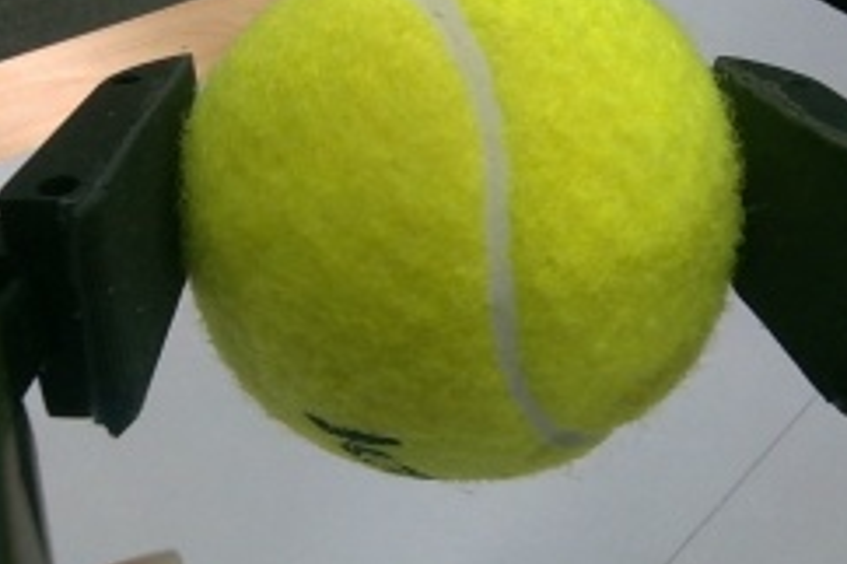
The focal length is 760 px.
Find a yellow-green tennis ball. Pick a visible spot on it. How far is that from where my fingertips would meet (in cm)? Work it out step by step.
Where the fingertips would meet: at (436, 142), depth ≈ 10.8 cm
Yellow-green tennis ball: at (460, 152), depth ≈ 7.6 cm
Ahead = object depth − fingertip depth = 7.6 − 10.8 = -3.2 cm
Right of the fingertips ≈ 0.1 cm
Down from the fingertips ≈ 0.2 cm
Straight-line distance = √(ahead² + right² + down²) = √((-3.2)² + 0.1² + 0.2²) = 3.2 cm
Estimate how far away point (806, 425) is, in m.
0.294
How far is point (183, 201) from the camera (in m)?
0.097
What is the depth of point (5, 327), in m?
0.074
